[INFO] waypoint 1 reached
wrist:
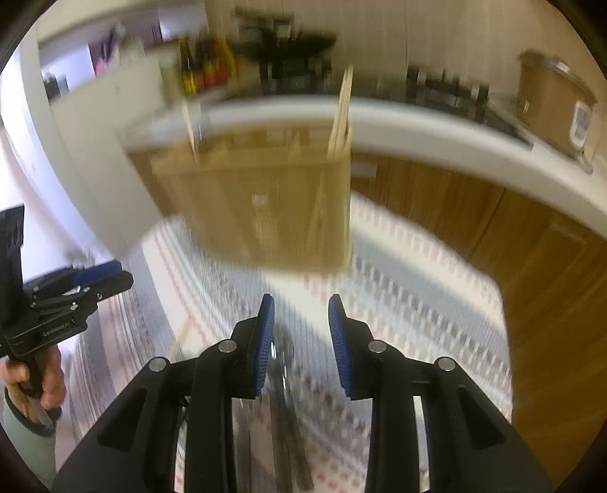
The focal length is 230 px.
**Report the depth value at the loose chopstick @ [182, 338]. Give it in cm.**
~22.5 cm

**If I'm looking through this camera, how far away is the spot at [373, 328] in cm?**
~20.7 cm

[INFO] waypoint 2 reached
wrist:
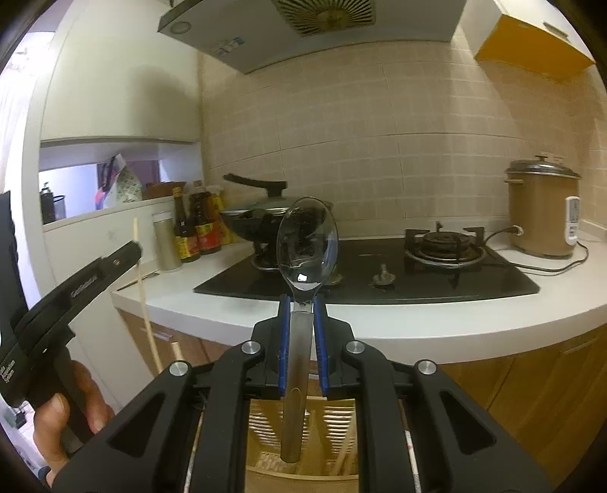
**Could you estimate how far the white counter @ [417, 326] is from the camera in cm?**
~27.8 cm

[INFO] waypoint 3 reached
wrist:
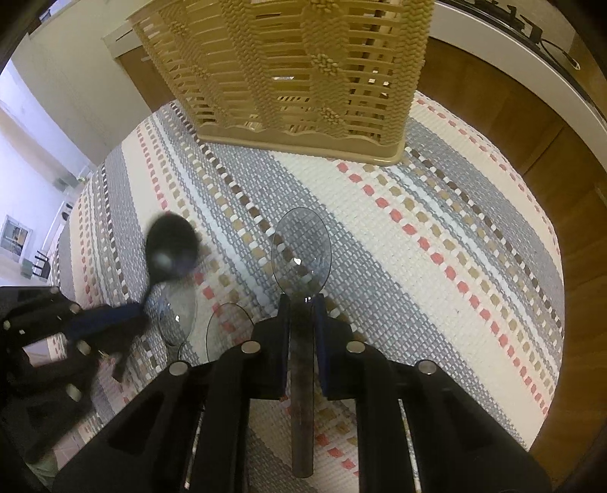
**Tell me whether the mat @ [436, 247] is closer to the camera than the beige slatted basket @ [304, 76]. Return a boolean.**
False

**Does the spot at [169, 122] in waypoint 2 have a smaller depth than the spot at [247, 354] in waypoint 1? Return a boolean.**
False

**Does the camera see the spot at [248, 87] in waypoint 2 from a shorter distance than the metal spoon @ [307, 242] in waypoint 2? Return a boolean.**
False

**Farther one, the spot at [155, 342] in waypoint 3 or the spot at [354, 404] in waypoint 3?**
The spot at [155, 342] in waypoint 3

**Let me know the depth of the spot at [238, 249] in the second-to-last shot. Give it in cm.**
~87.8 cm

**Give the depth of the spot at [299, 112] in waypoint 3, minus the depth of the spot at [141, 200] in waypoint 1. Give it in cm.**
-56.0 cm

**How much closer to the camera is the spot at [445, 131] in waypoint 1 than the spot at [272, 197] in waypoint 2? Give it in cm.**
35.6 cm

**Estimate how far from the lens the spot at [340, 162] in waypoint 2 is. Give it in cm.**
~79.9 cm

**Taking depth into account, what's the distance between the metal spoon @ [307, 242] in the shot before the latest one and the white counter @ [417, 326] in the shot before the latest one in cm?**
~23.2 cm

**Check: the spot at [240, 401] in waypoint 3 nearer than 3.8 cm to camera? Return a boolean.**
False

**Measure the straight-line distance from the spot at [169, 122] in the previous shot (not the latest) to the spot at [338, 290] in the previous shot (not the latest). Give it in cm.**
~92.7 cm

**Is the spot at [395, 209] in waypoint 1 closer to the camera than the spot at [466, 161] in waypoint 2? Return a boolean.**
True

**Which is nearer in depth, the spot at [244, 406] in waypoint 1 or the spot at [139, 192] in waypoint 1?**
The spot at [244, 406] in waypoint 1

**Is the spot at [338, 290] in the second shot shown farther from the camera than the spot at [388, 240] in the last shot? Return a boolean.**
True

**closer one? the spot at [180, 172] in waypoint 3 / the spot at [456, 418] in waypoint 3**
The spot at [456, 418] in waypoint 3

